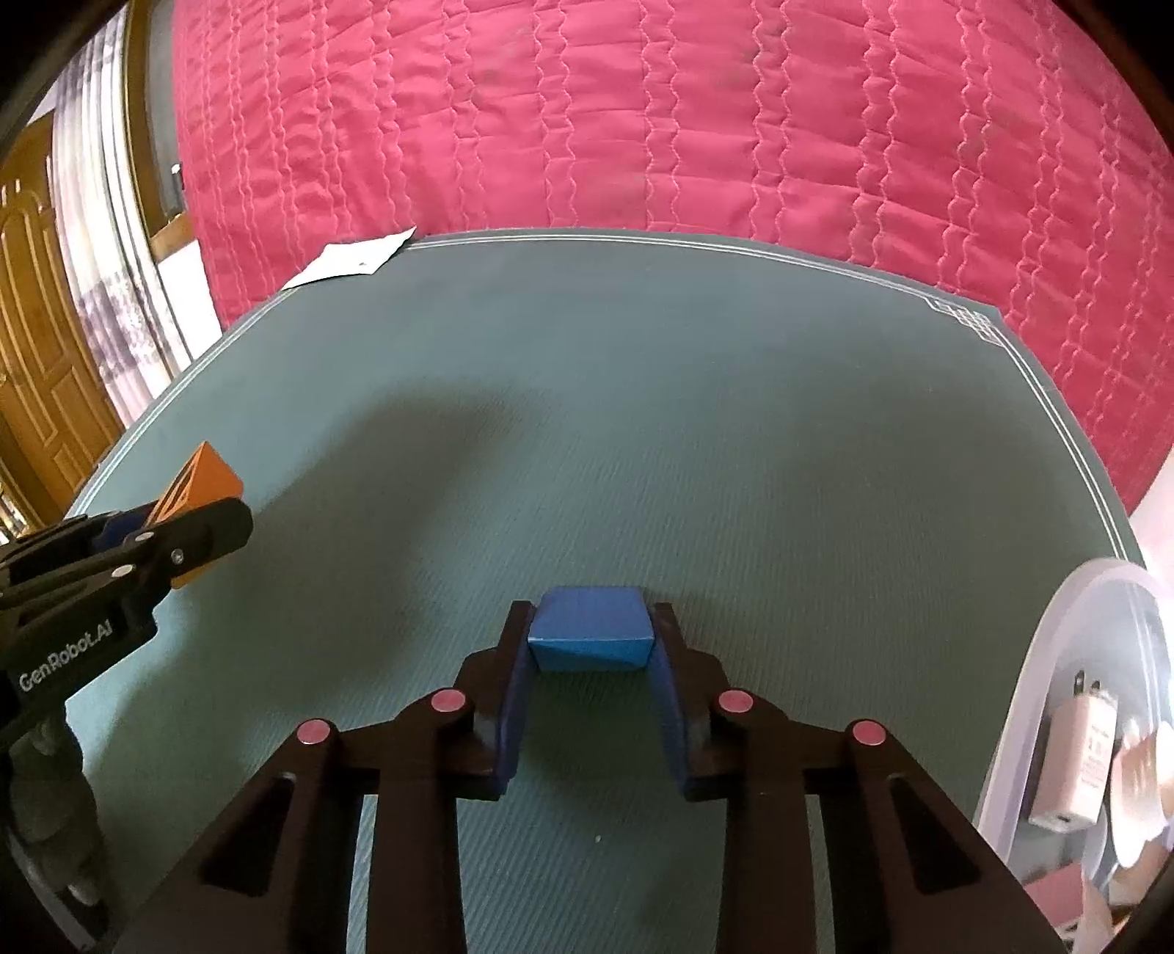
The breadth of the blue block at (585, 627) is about 2.9cm.
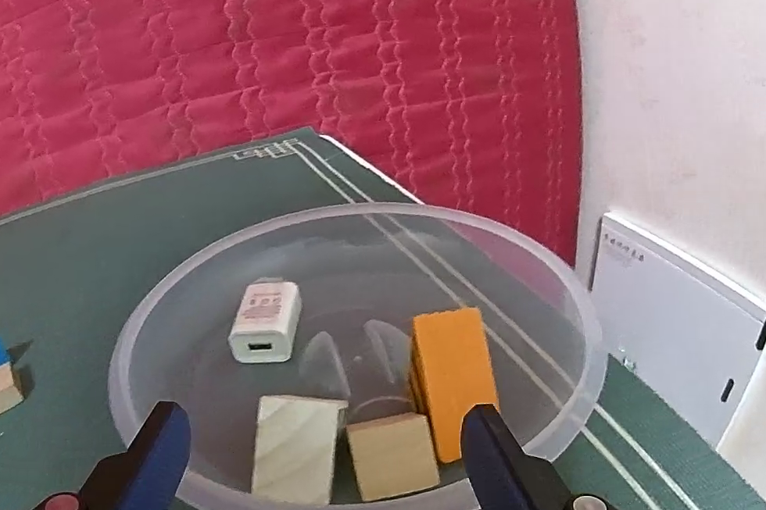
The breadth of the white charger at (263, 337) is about 3.2cm.
